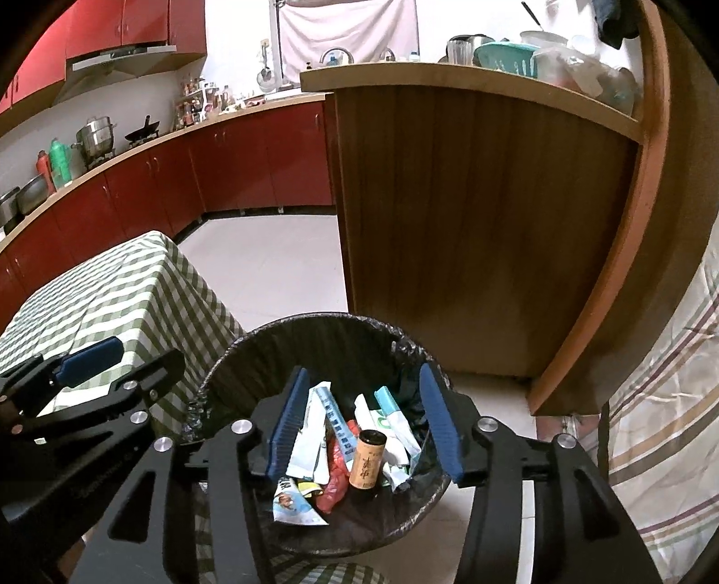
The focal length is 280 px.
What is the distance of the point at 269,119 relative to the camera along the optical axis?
1.377 meters

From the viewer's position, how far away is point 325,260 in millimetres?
1363

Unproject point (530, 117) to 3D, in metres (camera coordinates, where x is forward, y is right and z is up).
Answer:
(0.313, 0.263, 0.276)

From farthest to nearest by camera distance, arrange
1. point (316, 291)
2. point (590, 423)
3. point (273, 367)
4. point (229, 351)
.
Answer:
point (316, 291) → point (590, 423) → point (273, 367) → point (229, 351)

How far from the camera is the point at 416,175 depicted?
431mm

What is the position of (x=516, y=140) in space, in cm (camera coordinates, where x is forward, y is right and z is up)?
(34.5, 24.7, 24.4)

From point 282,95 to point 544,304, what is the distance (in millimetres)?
2146

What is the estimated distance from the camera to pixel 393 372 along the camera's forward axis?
276 millimetres

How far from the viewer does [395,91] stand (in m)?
0.344

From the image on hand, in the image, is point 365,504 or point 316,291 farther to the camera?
point 316,291

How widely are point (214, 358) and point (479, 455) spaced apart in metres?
0.416

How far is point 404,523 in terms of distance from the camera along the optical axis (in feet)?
0.437

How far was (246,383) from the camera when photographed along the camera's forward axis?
25.8cm

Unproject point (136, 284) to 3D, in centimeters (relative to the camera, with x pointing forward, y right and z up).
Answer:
(25.0, -26.1, 1.2)

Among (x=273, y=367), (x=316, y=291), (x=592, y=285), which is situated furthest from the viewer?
(x=316, y=291)

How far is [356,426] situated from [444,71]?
0.463 m

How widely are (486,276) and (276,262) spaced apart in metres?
1.100

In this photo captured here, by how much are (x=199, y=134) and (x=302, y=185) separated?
869 millimetres

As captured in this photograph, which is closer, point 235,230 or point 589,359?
point 589,359

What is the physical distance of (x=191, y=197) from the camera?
170.3 cm

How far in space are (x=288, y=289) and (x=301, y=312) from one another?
0.546 feet

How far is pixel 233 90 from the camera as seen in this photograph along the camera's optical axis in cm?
163.4

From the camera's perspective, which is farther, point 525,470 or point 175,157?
point 175,157
